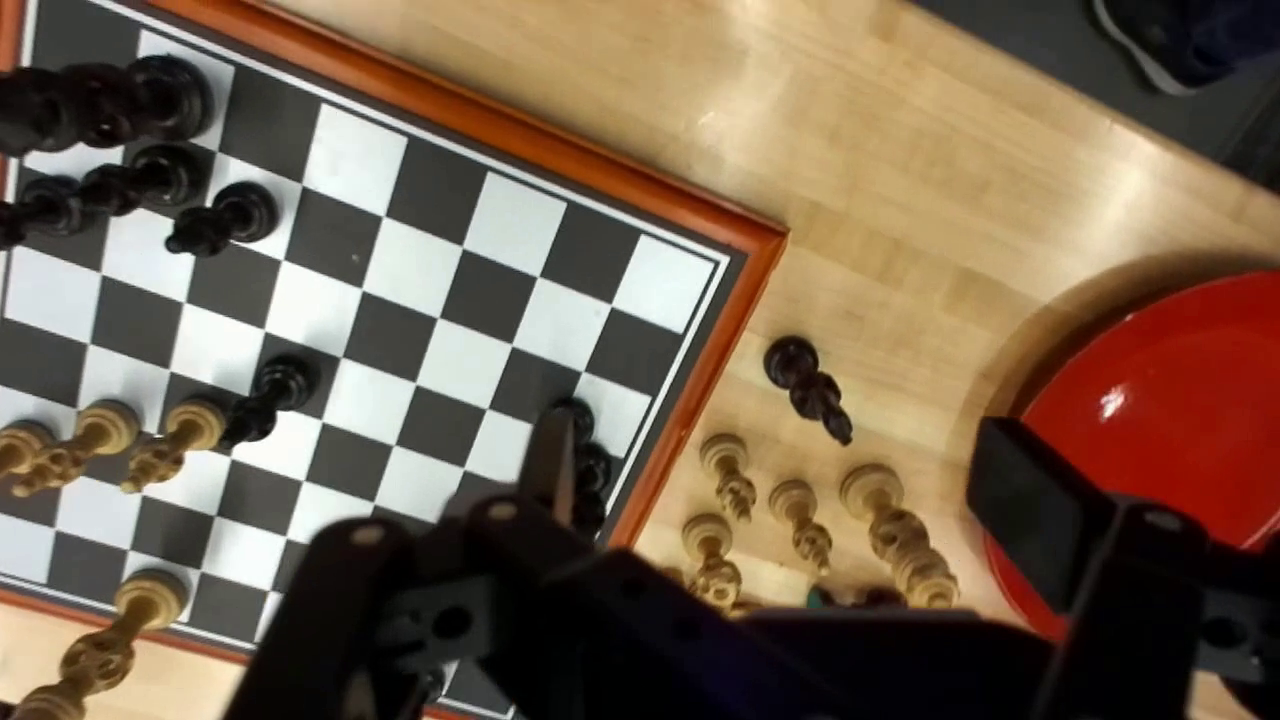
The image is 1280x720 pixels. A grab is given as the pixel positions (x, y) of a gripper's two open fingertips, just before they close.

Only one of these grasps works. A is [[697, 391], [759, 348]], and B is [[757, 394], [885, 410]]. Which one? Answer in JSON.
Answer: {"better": "B", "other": "misses"}

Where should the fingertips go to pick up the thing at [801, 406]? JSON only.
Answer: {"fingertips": [[788, 423], [851, 381]]}

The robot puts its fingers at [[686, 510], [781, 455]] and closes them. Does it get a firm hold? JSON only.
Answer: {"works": true}

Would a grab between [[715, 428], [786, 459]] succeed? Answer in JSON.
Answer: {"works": false, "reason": "misses"}

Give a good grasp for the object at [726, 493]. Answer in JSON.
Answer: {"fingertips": [[673, 484], [787, 482]]}

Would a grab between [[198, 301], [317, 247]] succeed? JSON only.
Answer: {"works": false, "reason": "misses"}

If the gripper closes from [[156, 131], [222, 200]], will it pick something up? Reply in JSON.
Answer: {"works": false, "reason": "finger_hits_object"}

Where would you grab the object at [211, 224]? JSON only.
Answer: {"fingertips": [[182, 266], [264, 188]]}

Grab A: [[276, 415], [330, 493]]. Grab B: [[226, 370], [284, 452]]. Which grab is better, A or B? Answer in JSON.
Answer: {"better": "B", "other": "finger_hits_object"}

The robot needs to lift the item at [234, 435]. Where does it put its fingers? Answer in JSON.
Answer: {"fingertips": [[234, 380], [282, 441]]}

